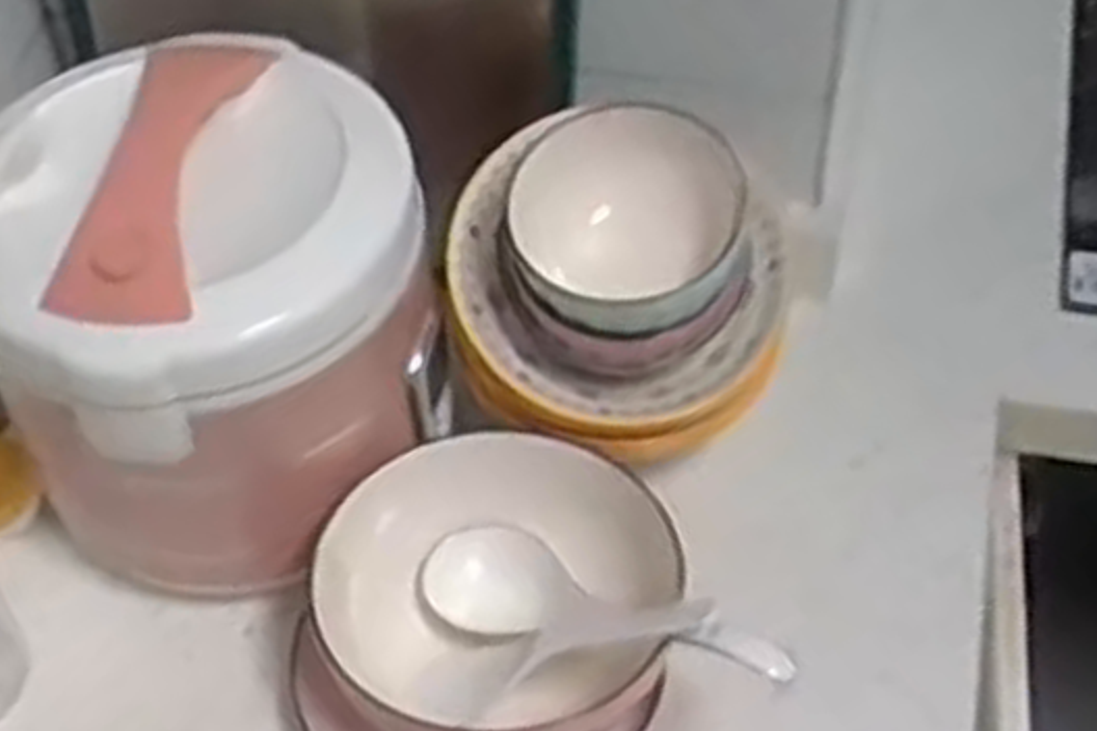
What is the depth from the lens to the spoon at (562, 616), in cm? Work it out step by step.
Edges: (438, 541), (786, 685)
Real size across the view: about 18.2 cm
Size in pixels = sqrt((786 - 438)^2 + (685 - 541)^2) = 377 px
Focal length: about 1600 px
Depth = focal length * real size / size in pixels = 1600 * 18.2 / 377 = 77.2 cm
